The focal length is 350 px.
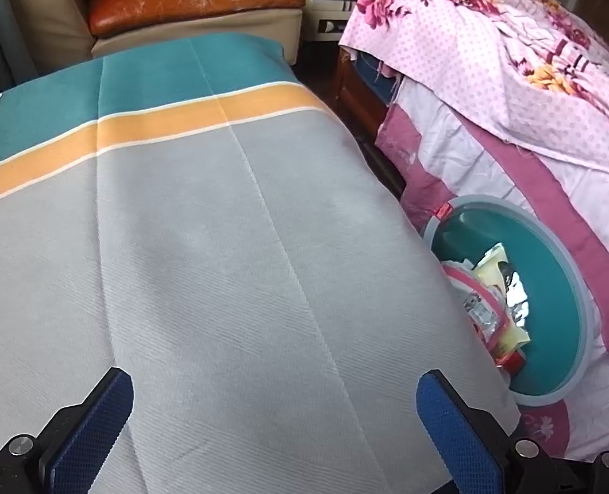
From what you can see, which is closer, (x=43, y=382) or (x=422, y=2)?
(x=43, y=382)

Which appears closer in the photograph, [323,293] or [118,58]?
[323,293]

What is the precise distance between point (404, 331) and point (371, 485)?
0.09 m

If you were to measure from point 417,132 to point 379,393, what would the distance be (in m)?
0.56

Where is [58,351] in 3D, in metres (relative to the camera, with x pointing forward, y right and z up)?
(0.163, -0.143, -0.059)

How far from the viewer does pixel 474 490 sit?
0.215 ft

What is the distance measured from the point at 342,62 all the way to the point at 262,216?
76.2 cm

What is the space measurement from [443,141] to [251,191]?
0.42 metres

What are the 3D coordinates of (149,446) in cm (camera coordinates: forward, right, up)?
(14.5, -7.8, -10.0)

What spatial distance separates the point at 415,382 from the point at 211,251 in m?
0.15

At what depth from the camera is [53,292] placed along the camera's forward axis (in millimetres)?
183

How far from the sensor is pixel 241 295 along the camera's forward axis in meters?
0.20

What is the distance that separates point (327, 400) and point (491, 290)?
0.864 ft

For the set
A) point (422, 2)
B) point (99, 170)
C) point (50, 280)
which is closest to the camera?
point (50, 280)

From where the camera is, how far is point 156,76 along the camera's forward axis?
1.080ft

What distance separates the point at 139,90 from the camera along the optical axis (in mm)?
310

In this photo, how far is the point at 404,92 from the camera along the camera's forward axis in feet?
2.00

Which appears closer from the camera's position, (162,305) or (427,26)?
(162,305)

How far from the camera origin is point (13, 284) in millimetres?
180

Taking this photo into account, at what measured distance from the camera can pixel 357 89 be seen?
828mm

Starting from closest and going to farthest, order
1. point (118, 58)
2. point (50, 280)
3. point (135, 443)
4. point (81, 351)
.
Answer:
point (135, 443) < point (81, 351) < point (50, 280) < point (118, 58)

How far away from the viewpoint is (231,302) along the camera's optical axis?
0.650 feet

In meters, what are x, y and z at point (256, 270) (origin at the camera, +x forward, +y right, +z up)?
(0.213, -0.029, -0.014)
